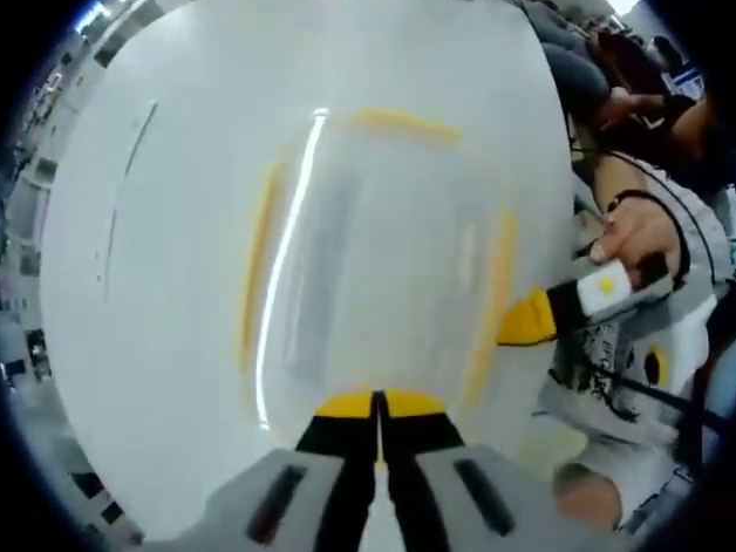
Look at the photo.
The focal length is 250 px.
Input: Please determine how far apart point (442,318) and point (558,230) are. Answer in cm. Use a full sentence.
Output: The vector from point (442,318) to point (558,230) has a length of 16.4 centimetres.
Input: Is point (420,231) more than 10 centimetres from where the picture was taken? True or false?
Output: true
Input: depth of point (449,70)
Answer in cm. Use a full sentence.
Output: As far as I can tell, point (449,70) is 19.5 centimetres from the camera.
Input: dist point (484,151) to point (420,231), in cm? Use a full sentence.
Output: The distance from point (484,151) to point (420,231) is 10.9 centimetres.
Input: distance from camera to point (442,318), in cm? Use a full sentence.
Output: Point (442,318) sits 20.1 centimetres from the camera.
Input: For this image, determine the depth of point (328,190). Answer in cm. Use a full sentence.
Output: The depth of point (328,190) is 19.6 centimetres.
